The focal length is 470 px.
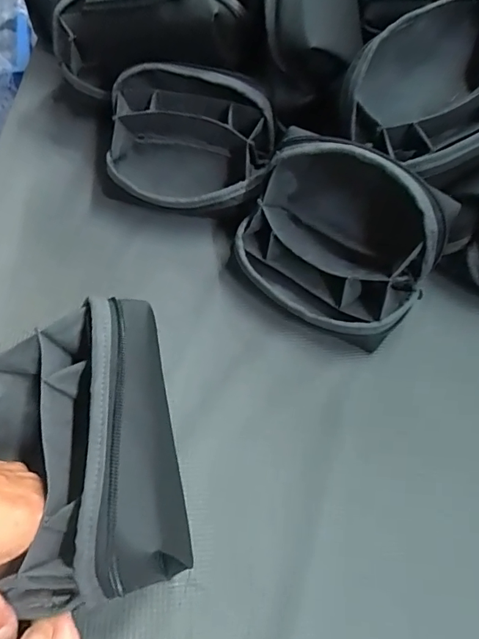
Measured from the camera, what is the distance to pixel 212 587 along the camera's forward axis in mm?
303

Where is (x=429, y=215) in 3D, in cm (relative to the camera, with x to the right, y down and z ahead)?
(14.0, -7.7, 34.7)

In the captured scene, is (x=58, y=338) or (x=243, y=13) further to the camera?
(x=243, y=13)

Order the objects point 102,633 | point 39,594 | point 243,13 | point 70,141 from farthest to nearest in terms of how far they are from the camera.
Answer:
point 70,141 > point 243,13 > point 102,633 > point 39,594

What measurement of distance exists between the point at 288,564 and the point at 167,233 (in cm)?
33.6

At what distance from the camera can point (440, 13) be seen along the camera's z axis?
0.413 meters

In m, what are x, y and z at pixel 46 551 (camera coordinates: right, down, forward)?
(-0.099, 0.119, 0.241)

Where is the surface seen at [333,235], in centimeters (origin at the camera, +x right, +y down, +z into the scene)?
(8.6, -7.7, 43.3)

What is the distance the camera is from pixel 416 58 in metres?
0.442

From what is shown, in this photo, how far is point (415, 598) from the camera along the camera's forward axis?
0.339 metres

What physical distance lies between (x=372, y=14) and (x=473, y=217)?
24.5 cm

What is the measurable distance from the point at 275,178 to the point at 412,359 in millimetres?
199

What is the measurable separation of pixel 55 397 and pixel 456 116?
0.400 meters

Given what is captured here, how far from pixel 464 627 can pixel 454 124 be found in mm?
404

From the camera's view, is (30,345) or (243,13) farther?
(243,13)

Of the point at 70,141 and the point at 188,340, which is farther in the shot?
the point at 70,141

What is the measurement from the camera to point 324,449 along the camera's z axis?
365 millimetres

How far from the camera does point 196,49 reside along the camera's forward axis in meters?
0.475

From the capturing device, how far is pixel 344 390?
0.385 m

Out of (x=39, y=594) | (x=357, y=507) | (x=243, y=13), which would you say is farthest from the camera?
(x=243, y=13)

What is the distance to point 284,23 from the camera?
1.324 feet

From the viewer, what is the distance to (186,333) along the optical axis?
1.406ft

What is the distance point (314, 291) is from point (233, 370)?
0.100 metres
